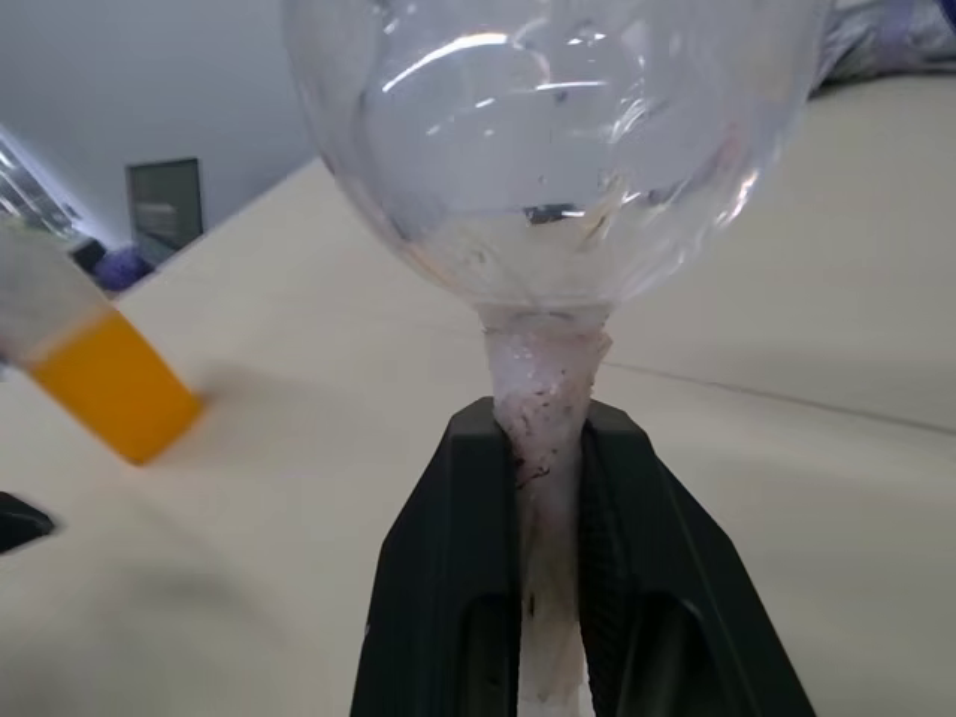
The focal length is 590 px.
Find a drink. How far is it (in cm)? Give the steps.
Pixel: (147, 402)
Opposite edges: (67, 337), (172, 442)
Span in the image = √((172 − 67)² + (442 − 337)²) = 148 px
Actual span ≈ 8.9 cm
Depth = focal length × actual span ÷ span in the image = 590 × 8.9 ÷ 148 = 35.5 cm
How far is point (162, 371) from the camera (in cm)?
37.5
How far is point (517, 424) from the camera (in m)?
0.077
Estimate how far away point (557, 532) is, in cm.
7.8
